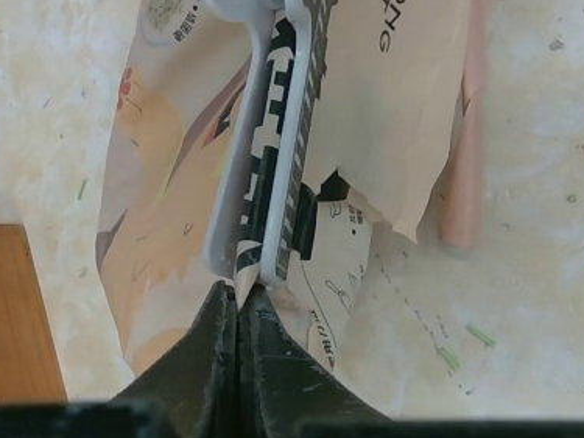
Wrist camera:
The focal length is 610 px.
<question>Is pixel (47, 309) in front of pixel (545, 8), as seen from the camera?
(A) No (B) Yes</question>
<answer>A</answer>
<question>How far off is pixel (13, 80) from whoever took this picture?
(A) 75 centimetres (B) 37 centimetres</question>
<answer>B</answer>
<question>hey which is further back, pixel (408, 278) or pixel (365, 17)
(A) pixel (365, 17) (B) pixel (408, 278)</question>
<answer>B</answer>
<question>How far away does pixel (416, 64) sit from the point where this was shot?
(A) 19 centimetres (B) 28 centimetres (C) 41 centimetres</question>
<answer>A</answer>
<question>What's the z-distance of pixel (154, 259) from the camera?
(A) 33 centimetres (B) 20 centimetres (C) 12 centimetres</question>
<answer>B</answer>
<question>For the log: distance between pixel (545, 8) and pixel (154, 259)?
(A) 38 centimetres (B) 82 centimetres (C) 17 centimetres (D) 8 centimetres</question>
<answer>C</answer>
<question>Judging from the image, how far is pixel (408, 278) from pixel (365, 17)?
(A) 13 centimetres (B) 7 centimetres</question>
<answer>A</answer>
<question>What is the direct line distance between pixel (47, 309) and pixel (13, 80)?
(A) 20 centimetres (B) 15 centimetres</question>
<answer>B</answer>
